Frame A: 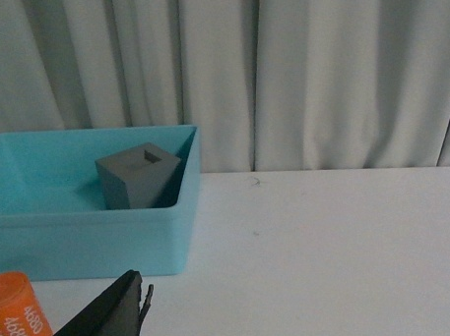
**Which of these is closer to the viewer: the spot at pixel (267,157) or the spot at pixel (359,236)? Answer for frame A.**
Of the spot at pixel (359,236) and the spot at pixel (267,157), the one nearer the lens is the spot at pixel (359,236).

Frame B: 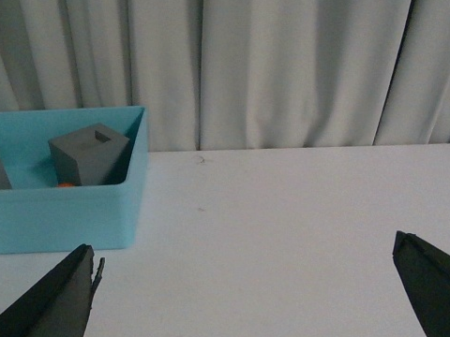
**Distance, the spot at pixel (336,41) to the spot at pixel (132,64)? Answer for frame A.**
The straight-line distance between the spot at pixel (336,41) and the spot at pixel (132,64) is 31.1 centimeters.

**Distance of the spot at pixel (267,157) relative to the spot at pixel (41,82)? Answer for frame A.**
Measured point to point, the spot at pixel (41,82) and the spot at pixel (267,157) are 38.8 centimeters apart.

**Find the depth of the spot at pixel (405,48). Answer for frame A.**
The spot at pixel (405,48) is at a depth of 58.6 centimeters.

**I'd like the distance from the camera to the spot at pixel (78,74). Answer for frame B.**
Looking through the camera, the spot at pixel (78,74) is about 60.4 centimeters away.

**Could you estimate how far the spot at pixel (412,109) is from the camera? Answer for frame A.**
As far as I can tell, the spot at pixel (412,109) is 63.9 centimeters from the camera.

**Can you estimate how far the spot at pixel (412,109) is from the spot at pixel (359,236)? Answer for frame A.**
The spot at pixel (359,236) and the spot at pixel (412,109) sit about 25.1 centimeters from each other.

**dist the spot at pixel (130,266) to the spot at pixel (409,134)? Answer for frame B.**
Taking depth into account, the spot at pixel (130,266) and the spot at pixel (409,134) are 58.1 centimeters apart.

